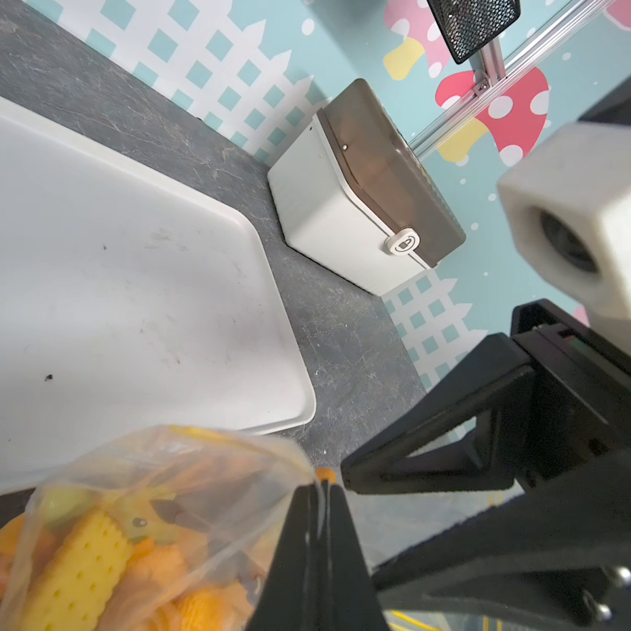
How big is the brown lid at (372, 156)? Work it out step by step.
Real span: about 32.9 cm
Edge pixels: (334, 99), (441, 259)
Span in the image = sqrt((441 - 334)^2 + (259 - 99)^2) = 192 px
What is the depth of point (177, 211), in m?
0.382
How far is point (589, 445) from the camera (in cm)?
11.3
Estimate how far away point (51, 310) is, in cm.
22.8
